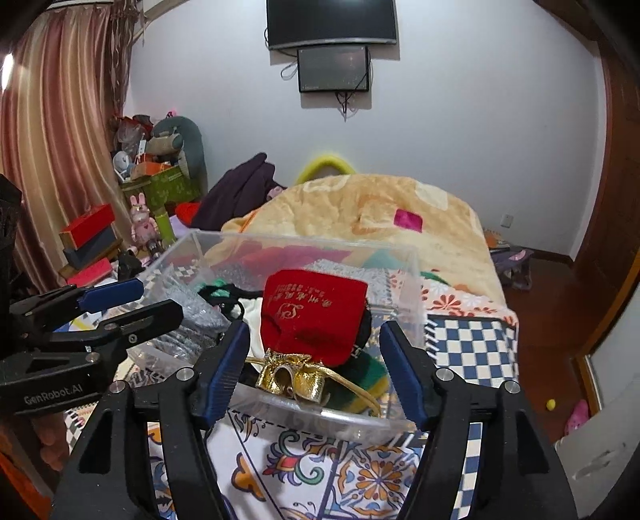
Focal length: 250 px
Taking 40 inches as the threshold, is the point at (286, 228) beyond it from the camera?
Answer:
No
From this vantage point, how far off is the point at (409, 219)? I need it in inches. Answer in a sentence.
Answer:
From the lens, the point at (409, 219) is about 25.5 inches away.
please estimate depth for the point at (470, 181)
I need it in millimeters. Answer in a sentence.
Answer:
The distance from the camera to the point at (470, 181) is 1258 millimeters.
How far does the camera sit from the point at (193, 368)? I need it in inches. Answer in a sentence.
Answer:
In this image, the depth of the point at (193, 368) is roughly 3.0 inches.
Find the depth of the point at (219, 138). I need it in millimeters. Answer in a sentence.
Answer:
From the lens, the point at (219, 138) is about 1466 millimeters away.
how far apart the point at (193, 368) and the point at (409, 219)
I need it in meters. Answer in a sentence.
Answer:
Going straight from the point at (193, 368) to the point at (409, 219) covers 0.672 meters.
